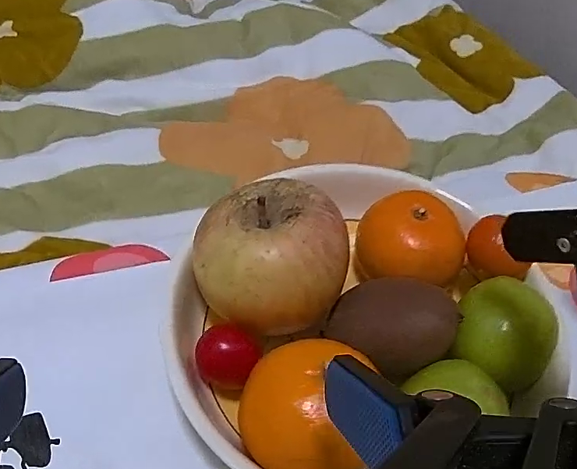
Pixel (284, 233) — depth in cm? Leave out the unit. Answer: 24.7
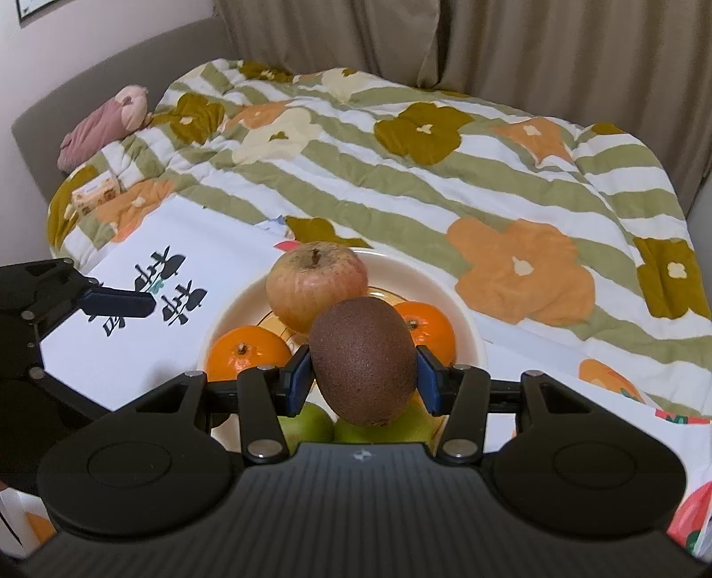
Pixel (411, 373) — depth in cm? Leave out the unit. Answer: 12.5
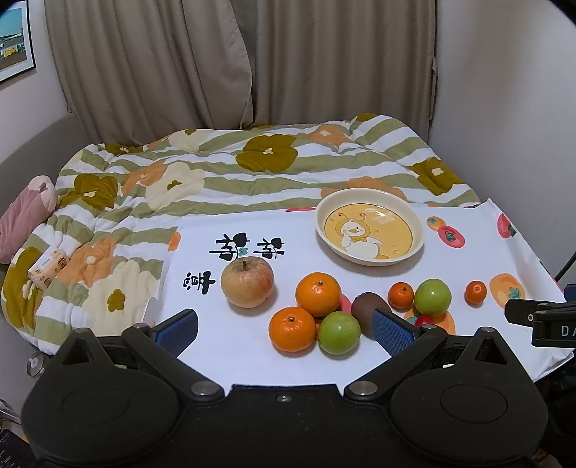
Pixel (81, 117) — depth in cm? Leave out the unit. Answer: 116.3
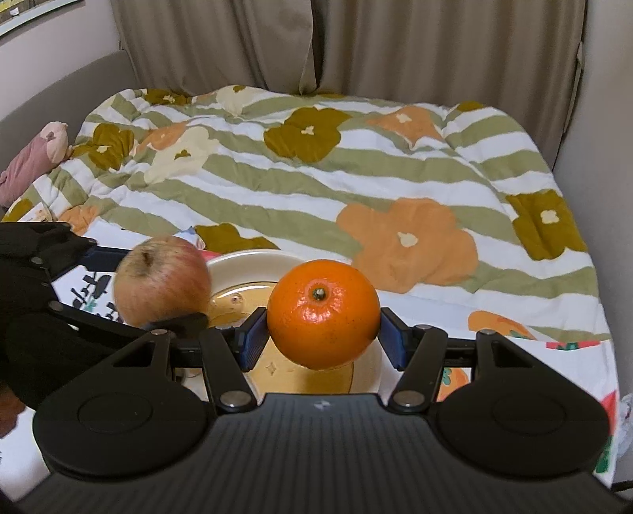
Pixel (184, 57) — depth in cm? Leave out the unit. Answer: 115.4
